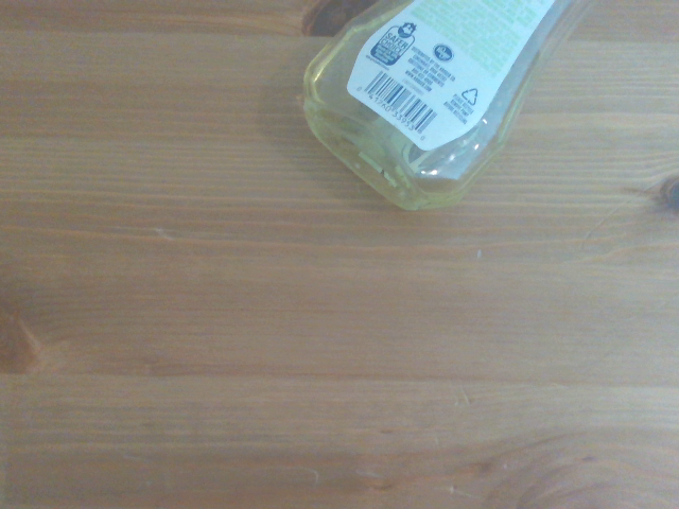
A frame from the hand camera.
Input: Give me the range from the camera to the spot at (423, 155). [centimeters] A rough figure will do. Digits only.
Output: 23
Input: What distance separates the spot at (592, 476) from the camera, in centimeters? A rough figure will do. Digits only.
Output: 23
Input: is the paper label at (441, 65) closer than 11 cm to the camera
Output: no
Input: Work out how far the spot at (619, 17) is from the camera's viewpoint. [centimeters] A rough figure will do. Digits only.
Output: 27
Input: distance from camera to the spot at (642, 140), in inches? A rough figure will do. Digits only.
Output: 10
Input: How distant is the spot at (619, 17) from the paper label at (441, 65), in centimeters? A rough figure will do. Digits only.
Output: 9
